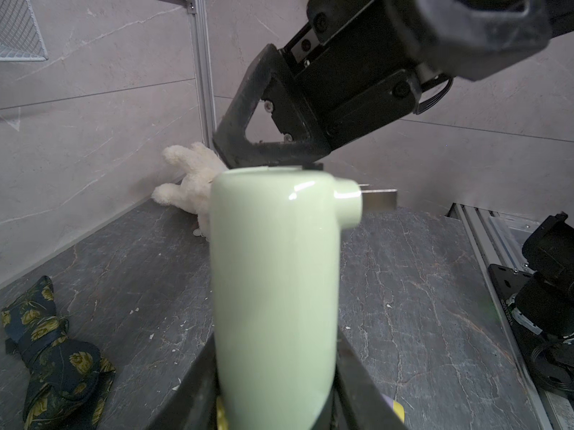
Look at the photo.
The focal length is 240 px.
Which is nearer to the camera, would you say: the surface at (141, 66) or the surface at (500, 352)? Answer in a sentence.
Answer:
For the surface at (141, 66) versus the surface at (500, 352), closer to the camera is the surface at (500, 352).
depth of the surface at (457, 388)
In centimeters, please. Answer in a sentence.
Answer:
The range from the camera to the surface at (457, 388) is 30.1 centimeters.
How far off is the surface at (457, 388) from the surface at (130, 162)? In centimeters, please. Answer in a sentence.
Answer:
The segment joining the surface at (130, 162) and the surface at (457, 388) has a length of 68.9 centimeters.
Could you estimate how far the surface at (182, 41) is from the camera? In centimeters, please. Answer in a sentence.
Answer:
The range from the camera to the surface at (182, 41) is 61.1 centimeters.
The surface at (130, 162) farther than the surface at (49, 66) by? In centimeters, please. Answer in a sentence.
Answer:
The additional distance from the camera to the surface at (130, 162), beyond the surface at (49, 66), is 17.0 centimeters.
